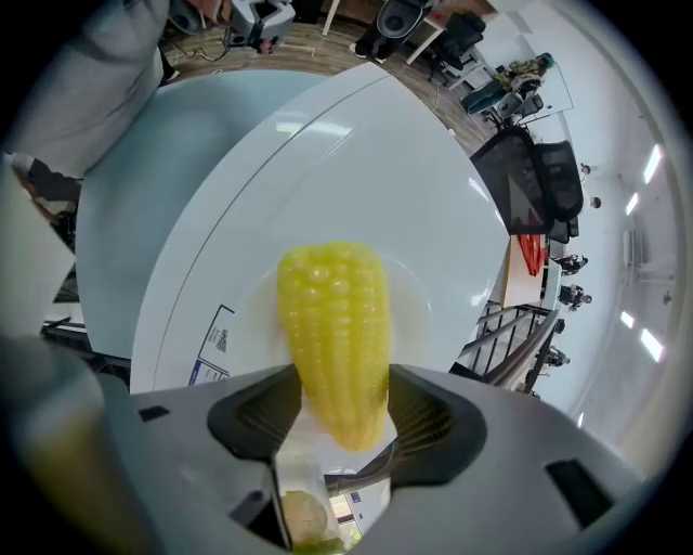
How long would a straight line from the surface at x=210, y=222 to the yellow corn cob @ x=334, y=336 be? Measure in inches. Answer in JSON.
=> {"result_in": 4.4}
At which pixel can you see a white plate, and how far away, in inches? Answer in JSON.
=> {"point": [420, 295], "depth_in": 6.0}
